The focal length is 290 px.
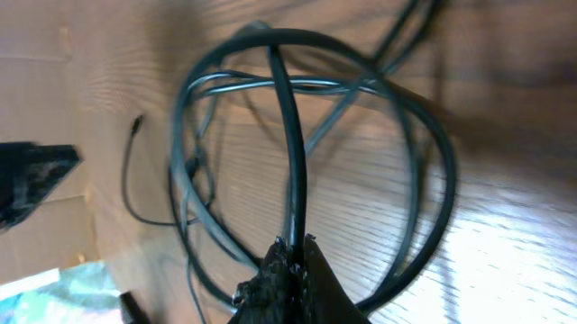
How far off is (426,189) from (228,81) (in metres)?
0.161

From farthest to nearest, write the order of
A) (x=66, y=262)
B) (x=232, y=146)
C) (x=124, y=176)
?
(x=66, y=262) > (x=124, y=176) > (x=232, y=146)

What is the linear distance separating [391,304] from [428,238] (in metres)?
0.044

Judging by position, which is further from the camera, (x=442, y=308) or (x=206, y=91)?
(x=206, y=91)

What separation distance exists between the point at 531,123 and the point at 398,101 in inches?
1.79

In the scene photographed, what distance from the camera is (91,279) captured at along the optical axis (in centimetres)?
90.1

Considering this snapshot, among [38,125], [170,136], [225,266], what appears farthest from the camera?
[38,125]

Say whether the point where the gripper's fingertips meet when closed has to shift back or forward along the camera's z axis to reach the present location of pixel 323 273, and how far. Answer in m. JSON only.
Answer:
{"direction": "back", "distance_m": 0.024}

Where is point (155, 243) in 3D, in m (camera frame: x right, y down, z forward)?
(-0.191, 0.122, 0.428)

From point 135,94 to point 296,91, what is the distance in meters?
0.317

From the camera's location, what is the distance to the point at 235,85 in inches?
8.37

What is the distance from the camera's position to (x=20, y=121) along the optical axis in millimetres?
733

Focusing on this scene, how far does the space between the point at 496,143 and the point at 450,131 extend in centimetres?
1.6

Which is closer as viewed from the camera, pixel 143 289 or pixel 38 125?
pixel 143 289

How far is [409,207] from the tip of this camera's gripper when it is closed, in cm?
6.7

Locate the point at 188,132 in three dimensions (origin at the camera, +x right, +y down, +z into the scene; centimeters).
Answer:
(-9.5, -2.7, 28.8)

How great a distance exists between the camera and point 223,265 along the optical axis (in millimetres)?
275

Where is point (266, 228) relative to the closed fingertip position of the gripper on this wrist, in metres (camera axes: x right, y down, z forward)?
(-0.014, 0.015, 0.120)

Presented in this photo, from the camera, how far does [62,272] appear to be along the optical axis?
0.846 meters

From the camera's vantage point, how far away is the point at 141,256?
0.510m

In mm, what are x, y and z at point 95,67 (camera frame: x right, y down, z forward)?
(-371, -182, 564)

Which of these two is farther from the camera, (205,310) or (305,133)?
(205,310)

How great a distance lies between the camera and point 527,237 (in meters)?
0.100

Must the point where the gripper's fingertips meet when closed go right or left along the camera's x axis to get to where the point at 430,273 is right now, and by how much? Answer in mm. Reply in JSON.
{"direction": "right", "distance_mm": 64}

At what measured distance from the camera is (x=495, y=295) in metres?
0.110

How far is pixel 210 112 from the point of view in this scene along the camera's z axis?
25.1cm

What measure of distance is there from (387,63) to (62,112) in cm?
93.2
